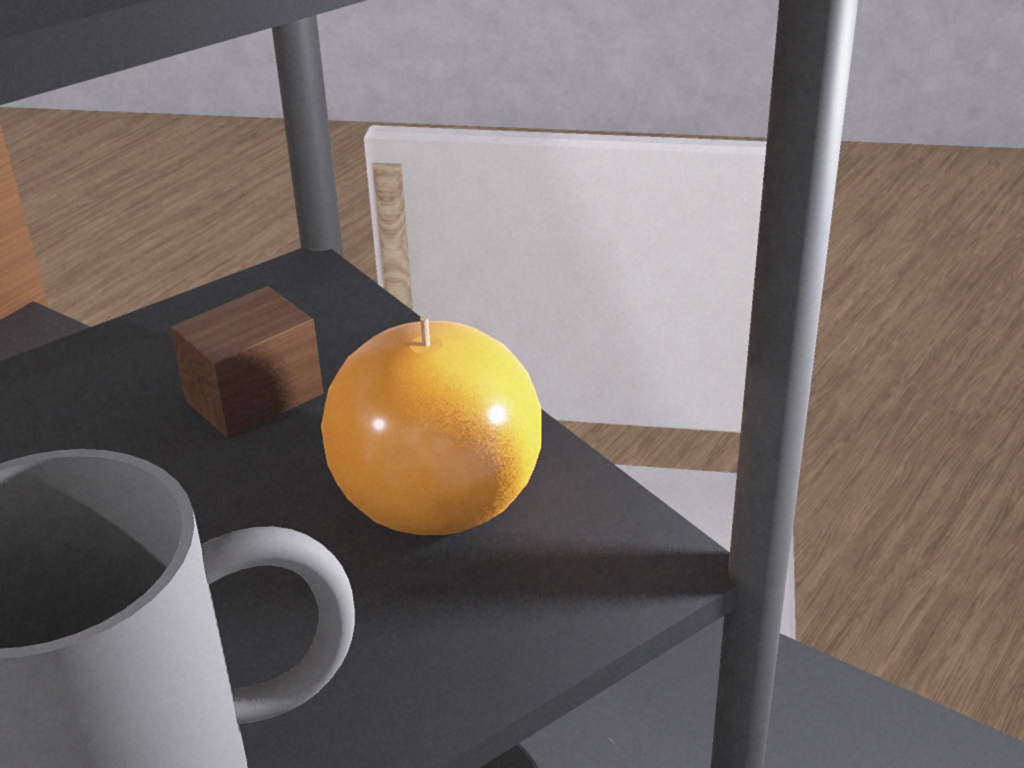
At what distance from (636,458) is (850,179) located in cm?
106.1

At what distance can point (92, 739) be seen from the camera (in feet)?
1.08

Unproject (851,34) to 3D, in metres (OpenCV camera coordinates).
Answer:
(0.084, -0.086, 0.346)

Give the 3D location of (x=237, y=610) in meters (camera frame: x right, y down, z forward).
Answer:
(-0.089, 0.073, 0.453)

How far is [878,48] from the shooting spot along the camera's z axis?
9.826ft

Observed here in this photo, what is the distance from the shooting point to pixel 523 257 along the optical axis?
136.0cm

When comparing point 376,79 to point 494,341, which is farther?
point 376,79

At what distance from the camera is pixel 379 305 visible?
0.60m

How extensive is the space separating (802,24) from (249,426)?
27.4cm

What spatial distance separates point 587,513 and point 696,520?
97.1 centimetres

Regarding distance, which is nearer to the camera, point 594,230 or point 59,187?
point 594,230

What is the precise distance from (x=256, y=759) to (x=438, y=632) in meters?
0.07

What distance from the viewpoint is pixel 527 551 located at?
472 millimetres

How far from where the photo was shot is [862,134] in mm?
3115

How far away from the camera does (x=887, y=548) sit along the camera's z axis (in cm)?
206.4

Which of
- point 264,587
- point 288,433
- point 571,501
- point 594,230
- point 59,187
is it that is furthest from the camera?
point 59,187

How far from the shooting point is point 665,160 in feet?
4.19
